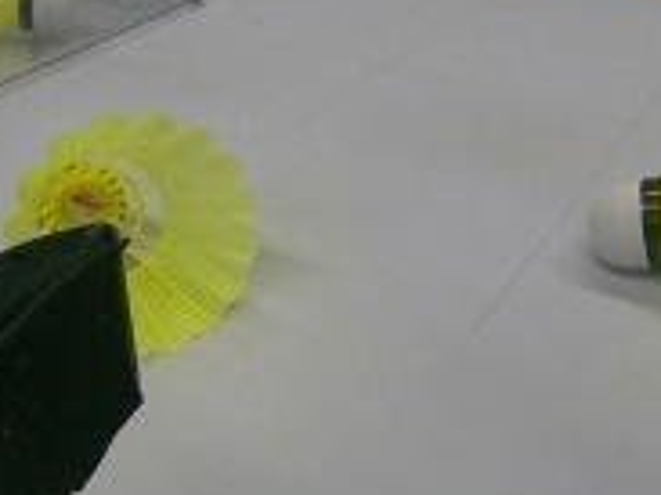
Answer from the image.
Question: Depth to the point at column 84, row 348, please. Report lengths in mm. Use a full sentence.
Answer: The range from the camera to the point at column 84, row 348 is 81 millimeters.

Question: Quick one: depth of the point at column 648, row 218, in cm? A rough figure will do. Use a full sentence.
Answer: Measured from the camera, the point at column 648, row 218 is 21 centimeters away.

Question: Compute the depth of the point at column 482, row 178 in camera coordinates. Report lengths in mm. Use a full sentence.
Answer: The point at column 482, row 178 appears at a camera distance of 276 millimeters.

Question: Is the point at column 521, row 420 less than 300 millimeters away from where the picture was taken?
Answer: yep

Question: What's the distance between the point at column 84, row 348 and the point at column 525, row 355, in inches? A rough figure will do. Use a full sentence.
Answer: The point at column 84, row 348 and the point at column 525, row 355 sit about 6 inches from each other.

